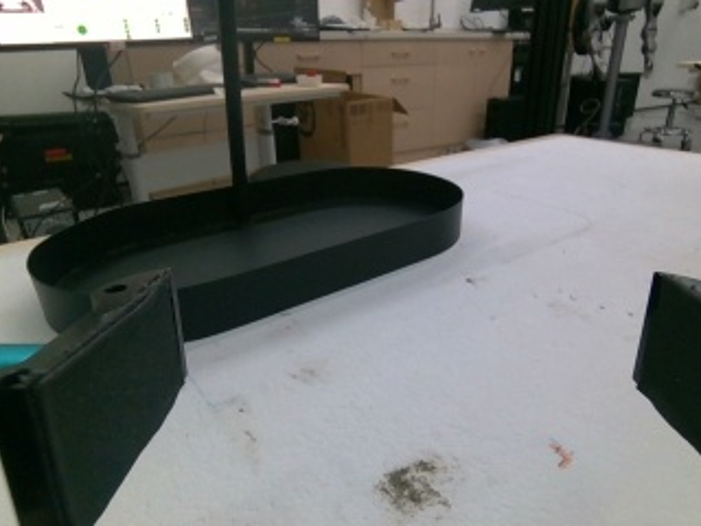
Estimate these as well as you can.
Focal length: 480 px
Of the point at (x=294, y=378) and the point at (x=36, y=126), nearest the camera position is the point at (x=294, y=378).
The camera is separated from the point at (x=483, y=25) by 3.2 meters.
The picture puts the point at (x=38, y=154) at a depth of 2.4 meters.
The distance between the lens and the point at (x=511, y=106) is 3.3 meters.
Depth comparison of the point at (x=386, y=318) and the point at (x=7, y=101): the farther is the point at (x=7, y=101).
